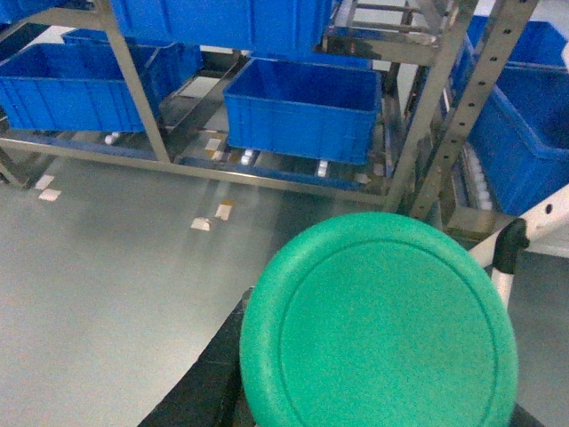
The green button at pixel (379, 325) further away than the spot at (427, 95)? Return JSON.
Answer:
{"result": false}
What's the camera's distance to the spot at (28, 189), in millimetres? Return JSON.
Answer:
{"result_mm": 1335}
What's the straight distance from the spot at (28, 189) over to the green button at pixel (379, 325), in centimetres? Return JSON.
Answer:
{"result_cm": 162.2}
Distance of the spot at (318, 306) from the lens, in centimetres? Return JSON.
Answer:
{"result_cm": 6.5}
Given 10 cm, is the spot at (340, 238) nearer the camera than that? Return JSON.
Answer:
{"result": true}
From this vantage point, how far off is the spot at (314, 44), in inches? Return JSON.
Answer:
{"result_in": 21.3}
